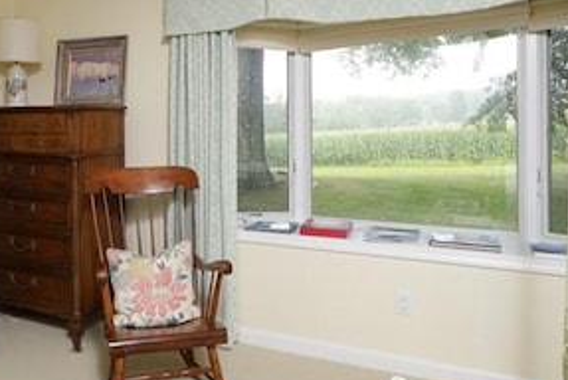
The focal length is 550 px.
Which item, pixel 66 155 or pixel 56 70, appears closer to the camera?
pixel 66 155

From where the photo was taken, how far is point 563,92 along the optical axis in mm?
3018

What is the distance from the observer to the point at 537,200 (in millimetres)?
3140

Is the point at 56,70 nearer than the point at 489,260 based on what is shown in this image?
No

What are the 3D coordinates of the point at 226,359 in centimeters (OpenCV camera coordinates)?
(-34, 91, 310)

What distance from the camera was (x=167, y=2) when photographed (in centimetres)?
316

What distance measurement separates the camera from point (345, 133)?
3444 millimetres

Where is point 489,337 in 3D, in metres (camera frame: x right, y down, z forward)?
(0.94, 0.69, 2.99)

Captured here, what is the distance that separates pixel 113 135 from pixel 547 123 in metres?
2.35

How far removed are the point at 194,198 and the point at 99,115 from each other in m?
0.76

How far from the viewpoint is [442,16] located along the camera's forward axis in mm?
3064

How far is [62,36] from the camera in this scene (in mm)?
3503

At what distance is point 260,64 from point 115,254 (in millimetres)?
1502

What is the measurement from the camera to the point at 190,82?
3167mm

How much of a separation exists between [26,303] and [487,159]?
2.77 m

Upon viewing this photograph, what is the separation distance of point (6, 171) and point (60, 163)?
0.45 m

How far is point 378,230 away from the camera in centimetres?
339

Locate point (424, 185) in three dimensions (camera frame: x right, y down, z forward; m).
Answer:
(0.76, -0.05, 3.38)

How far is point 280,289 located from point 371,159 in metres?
0.94

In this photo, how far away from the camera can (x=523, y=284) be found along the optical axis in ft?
9.60
